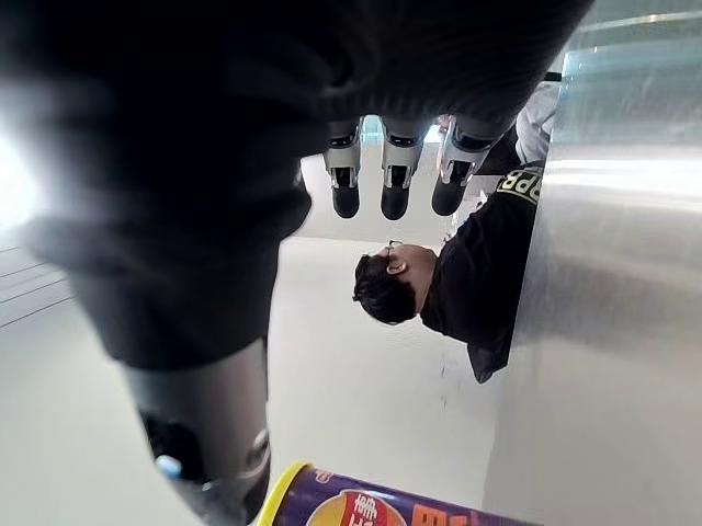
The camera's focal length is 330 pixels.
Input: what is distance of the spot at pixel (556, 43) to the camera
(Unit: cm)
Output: ~6 cm
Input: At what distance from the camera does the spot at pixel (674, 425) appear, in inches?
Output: ~5 in
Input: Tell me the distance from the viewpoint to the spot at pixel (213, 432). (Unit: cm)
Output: ~7 cm
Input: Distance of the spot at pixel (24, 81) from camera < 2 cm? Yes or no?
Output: No
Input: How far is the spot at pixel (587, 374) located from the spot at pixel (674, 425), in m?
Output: ~0.07 m
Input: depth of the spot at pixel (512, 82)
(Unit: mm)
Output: ~71 mm
